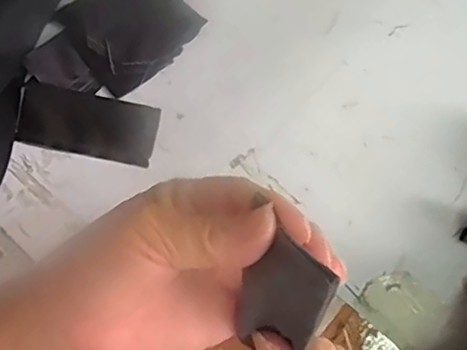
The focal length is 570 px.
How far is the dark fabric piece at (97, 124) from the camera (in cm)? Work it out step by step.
Edges: (19, 110), (155, 141)
Physical span ~ 11.6 cm
Apparent span = sqrt((155 - 19)**2 + (141 - 110)**2) = 139 px
Distance from the camera = focal length * physical span / apparent span = 570 * 11.6 / 139 = 47.6 cm
